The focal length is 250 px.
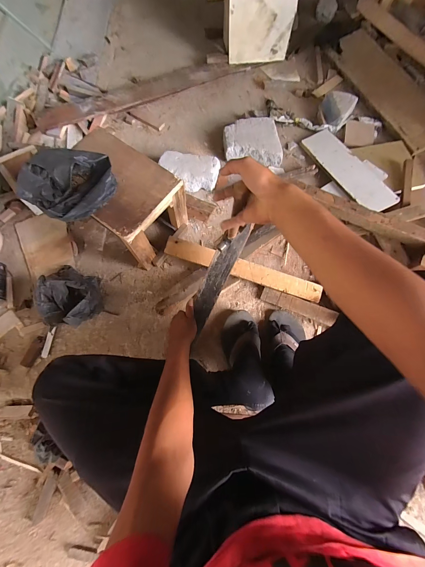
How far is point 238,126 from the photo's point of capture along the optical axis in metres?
0.918

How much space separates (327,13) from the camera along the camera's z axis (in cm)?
118.7

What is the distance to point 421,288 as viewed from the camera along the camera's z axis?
24.2cm

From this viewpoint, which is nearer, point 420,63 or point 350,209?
point 350,209

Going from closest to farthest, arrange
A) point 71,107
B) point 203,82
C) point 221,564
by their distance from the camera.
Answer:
point 221,564
point 71,107
point 203,82

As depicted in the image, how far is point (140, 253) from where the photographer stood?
2.279 ft

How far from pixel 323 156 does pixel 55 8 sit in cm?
146.2

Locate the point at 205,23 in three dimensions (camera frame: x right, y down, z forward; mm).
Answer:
(-36, -1305, 1232)

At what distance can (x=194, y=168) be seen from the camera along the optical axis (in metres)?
0.851

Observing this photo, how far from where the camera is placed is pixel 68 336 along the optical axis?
74.2 centimetres

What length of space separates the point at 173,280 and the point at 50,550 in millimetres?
760

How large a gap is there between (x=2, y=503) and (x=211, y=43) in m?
1.954

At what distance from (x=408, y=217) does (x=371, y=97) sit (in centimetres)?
60.7

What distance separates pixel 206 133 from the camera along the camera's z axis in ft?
3.311

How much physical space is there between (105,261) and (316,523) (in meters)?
0.798

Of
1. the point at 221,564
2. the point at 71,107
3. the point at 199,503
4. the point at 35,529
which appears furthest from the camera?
the point at 71,107

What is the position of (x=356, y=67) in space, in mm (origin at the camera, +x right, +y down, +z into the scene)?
(630, -945, 1072)

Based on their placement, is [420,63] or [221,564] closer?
[221,564]

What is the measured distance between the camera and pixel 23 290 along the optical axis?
2.545 feet

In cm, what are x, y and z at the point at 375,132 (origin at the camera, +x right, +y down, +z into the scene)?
(65.2, -60.4, 98.0)

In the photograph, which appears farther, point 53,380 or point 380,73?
point 380,73

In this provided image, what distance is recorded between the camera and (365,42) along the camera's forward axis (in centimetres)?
107.2

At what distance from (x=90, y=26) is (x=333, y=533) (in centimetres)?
200.2
